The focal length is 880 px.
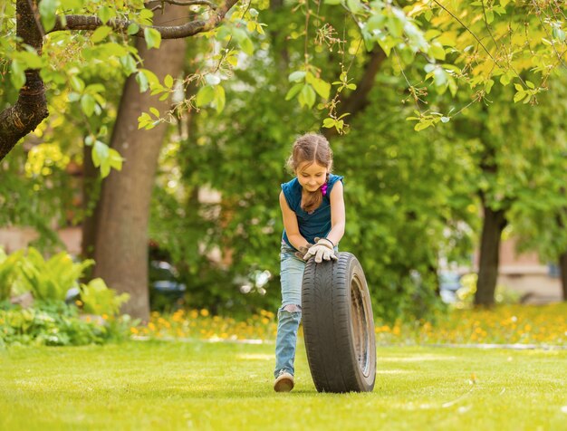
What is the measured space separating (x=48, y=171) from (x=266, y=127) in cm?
420

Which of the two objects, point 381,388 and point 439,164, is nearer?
point 381,388

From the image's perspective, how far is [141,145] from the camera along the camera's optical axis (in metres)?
13.1

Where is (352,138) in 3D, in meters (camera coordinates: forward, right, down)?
(15.37, 1.21, -1.35)

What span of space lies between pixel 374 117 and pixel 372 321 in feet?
30.6

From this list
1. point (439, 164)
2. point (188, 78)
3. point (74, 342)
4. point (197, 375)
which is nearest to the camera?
point (188, 78)

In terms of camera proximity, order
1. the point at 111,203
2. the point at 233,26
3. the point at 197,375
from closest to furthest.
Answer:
the point at 233,26 < the point at 197,375 < the point at 111,203

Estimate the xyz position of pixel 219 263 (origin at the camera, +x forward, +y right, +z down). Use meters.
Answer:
(16.62, -1.21, 0.90)

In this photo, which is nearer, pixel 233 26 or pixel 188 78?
pixel 233 26

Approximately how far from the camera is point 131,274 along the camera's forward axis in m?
13.2

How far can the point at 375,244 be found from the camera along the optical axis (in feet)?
50.5

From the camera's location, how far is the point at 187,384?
6730 mm

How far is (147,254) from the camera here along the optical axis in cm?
1349

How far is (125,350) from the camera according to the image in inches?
395

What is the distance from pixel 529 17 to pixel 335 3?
469 cm

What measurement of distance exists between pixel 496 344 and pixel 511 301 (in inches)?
926

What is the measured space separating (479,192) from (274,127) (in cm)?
846

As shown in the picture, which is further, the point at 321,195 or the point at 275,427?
the point at 321,195

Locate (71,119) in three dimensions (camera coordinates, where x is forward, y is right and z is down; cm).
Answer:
(1645, -398, -179)

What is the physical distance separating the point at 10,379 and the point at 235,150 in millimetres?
8494

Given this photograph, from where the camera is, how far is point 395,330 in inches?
488

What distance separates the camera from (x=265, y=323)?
13242 millimetres

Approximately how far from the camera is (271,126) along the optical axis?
14.5 m
